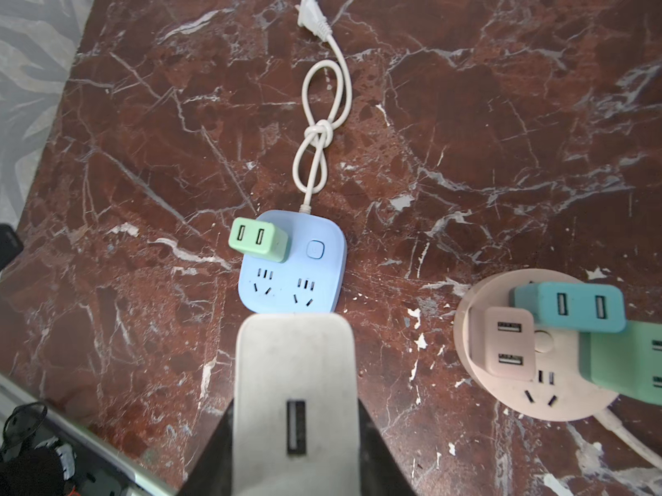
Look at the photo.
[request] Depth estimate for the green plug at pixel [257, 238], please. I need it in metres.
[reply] roughly 0.231 metres
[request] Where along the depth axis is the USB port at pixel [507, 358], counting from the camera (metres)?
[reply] roughly 0.173 metres
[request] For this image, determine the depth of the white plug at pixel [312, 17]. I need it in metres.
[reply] roughly 0.314 metres
